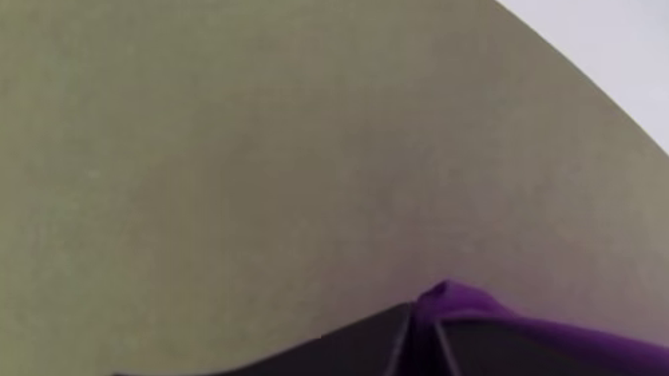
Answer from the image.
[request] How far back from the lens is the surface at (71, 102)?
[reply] 0.148 m
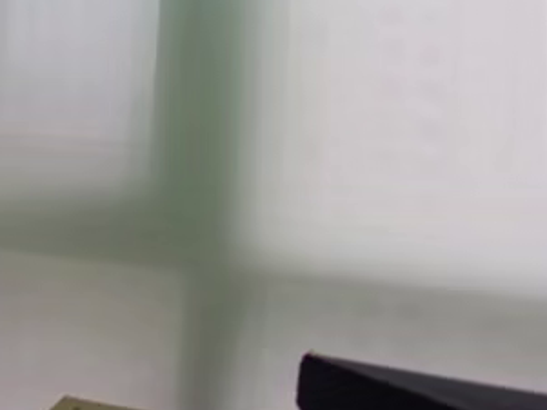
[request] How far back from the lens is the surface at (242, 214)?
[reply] 0.652 m
